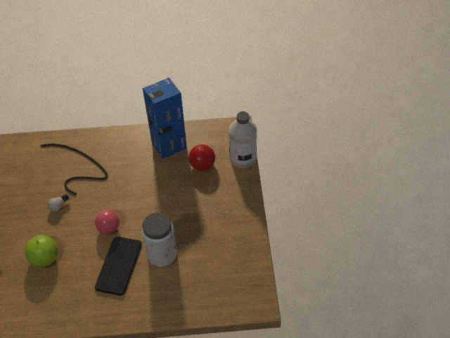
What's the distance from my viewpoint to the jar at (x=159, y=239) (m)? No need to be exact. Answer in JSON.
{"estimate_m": 1.3}
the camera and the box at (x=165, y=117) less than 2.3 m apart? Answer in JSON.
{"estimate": true}
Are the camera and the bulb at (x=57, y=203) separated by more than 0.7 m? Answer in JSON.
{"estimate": true}
